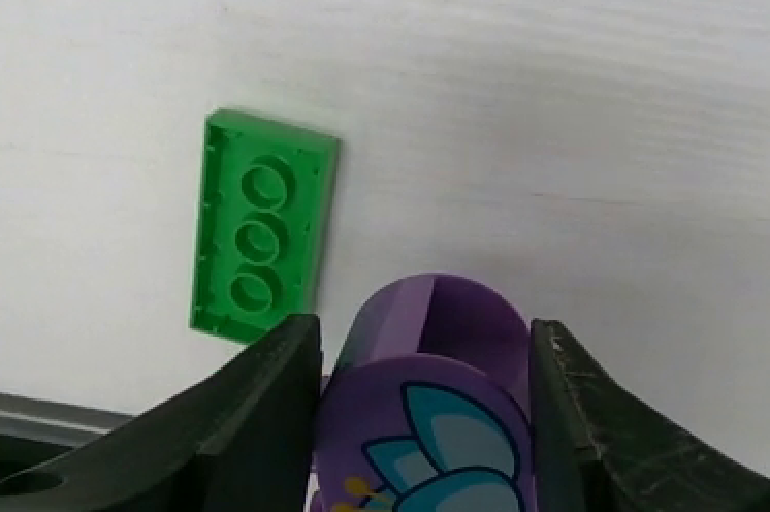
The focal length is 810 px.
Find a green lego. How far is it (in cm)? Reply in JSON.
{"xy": [269, 174], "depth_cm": 20.9}
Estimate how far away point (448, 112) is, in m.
0.20
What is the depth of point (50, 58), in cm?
21.3
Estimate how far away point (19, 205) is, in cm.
23.5
